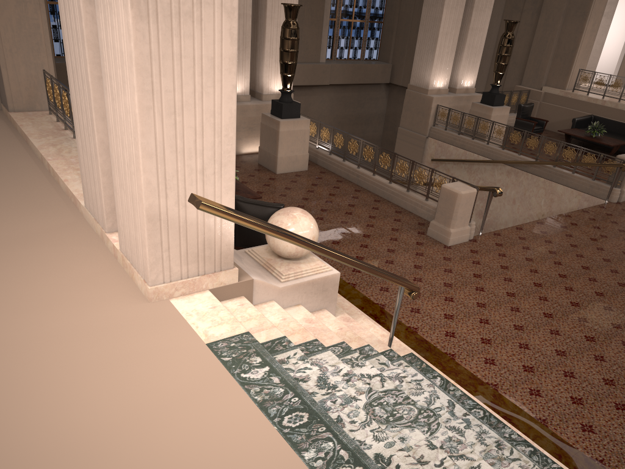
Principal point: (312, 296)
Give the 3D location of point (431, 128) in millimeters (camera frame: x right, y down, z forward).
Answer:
(3023, -4247, 13623)

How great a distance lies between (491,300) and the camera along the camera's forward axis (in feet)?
21.5

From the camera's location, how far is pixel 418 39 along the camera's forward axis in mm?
13335

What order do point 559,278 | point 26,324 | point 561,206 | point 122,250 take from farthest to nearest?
point 561,206, point 559,278, point 122,250, point 26,324

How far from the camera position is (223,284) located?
4.35 meters

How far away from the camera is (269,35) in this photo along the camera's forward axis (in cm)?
1040

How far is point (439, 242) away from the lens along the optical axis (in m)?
7.95

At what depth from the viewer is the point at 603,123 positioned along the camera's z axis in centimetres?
1441

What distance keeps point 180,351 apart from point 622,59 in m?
19.8

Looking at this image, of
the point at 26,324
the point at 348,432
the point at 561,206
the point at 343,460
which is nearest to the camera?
the point at 343,460

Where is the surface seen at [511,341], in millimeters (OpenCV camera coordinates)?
(2150, 485, 5820)

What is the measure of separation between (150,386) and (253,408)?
25.5 inches

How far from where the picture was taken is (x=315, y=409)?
126 inches

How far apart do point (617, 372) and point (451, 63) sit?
1034 centimetres

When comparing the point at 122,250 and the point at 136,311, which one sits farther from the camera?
the point at 122,250

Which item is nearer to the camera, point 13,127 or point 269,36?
point 13,127

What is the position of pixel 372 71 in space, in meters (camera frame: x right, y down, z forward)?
(2.23, -8.39, 20.11)

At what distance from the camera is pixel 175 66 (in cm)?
337

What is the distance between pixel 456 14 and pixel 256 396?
12.6 m

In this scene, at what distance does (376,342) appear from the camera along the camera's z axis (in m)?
5.04

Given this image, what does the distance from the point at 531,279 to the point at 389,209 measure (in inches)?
107

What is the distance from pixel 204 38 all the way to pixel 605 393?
4686mm

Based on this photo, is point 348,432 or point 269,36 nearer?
point 348,432
